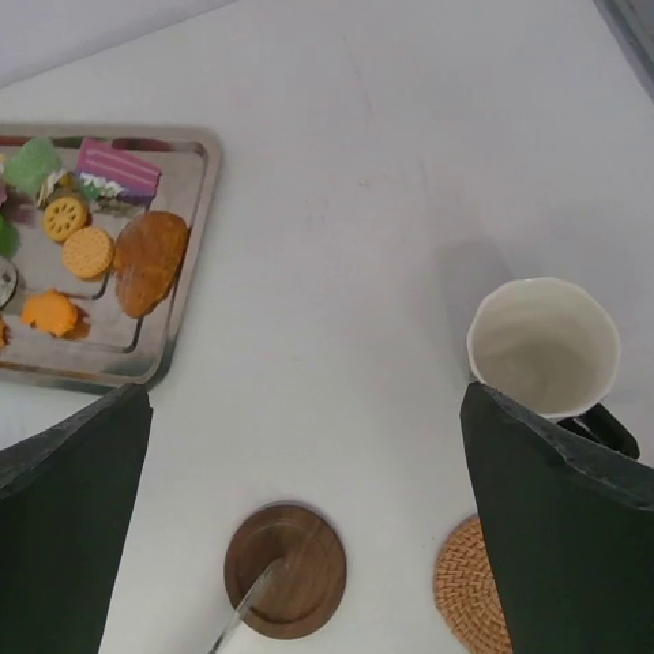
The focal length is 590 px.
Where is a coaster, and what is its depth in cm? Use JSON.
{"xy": [284, 532], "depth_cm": 42.5}
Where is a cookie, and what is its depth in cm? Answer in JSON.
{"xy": [87, 251], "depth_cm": 52.4}
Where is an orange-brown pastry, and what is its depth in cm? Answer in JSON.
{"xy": [151, 239], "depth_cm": 50.2}
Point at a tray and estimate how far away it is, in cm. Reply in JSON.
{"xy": [120, 354], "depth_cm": 49.9}
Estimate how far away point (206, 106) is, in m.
0.566
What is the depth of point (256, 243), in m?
0.509
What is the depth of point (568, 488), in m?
0.088
